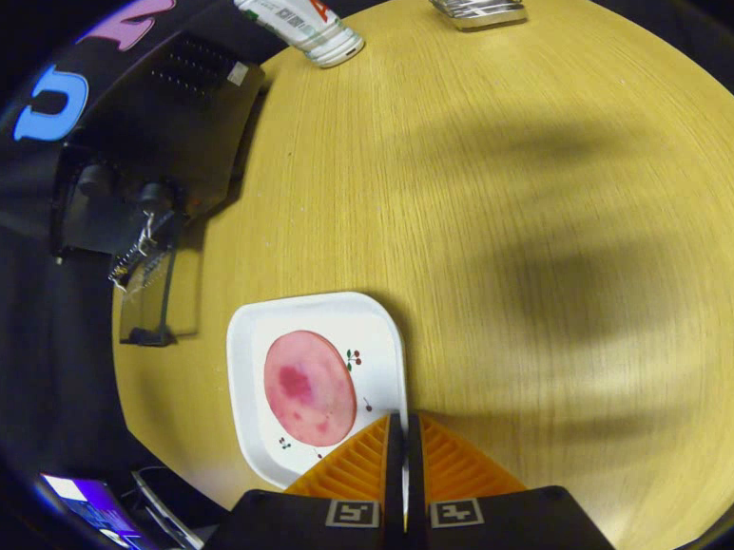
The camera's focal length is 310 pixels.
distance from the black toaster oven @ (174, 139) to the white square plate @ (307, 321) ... 22.9 cm
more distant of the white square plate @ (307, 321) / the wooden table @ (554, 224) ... the white square plate
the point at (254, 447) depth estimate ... 20.4 cm
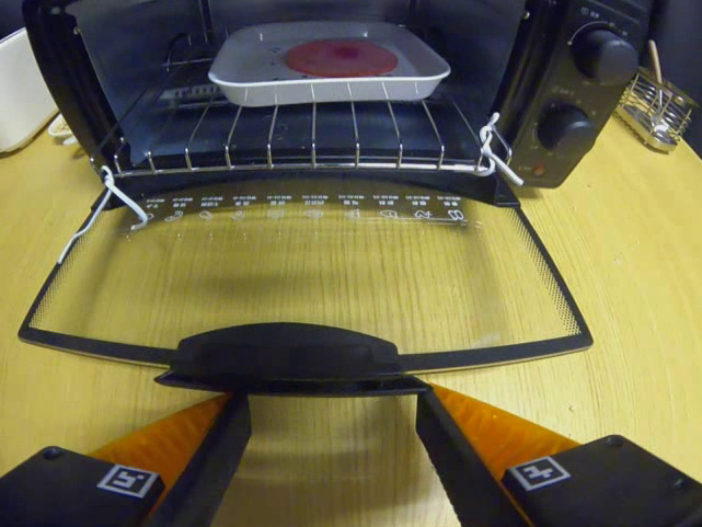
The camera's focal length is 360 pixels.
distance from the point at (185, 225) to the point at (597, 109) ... 28.7 cm
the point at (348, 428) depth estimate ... 16.2 cm
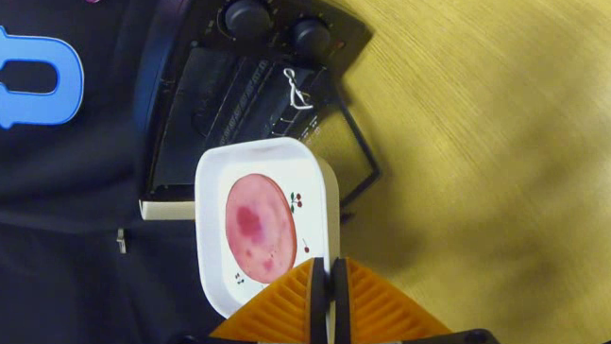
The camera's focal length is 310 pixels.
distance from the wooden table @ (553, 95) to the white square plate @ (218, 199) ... 27.0 cm
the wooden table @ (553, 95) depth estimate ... 16.6 cm
